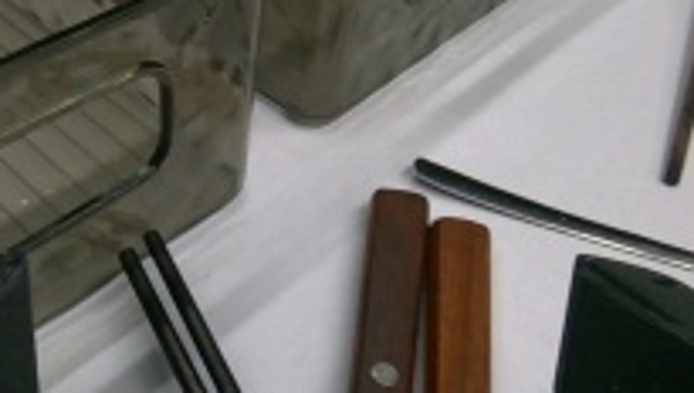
For the point at (269, 66) and the point at (509, 381), how much farther from the camera is the first?
Answer: The difference in camera distance, the point at (269, 66) minus the point at (509, 381), is 0.046m.
For the point at (570, 35) and the point at (523, 130), how much farther from the camera is the first?
Answer: The difference in camera distance, the point at (570, 35) minus the point at (523, 130), is 0.046m.
For the point at (482, 147) and the point at (479, 252), how much farther from the camera is the first?
Answer: The difference in camera distance, the point at (482, 147) minus the point at (479, 252), is 0.046m.
Need depth of the point at (299, 364) from the camera.
Answer: Measured from the camera, the point at (299, 364) is 0.179m away.
What's the as-the-crow-flies distance from the point at (523, 130) to the point at (482, 147)?
Answer: The direct distance between the point at (523, 130) and the point at (482, 147) works out to 0.018m.
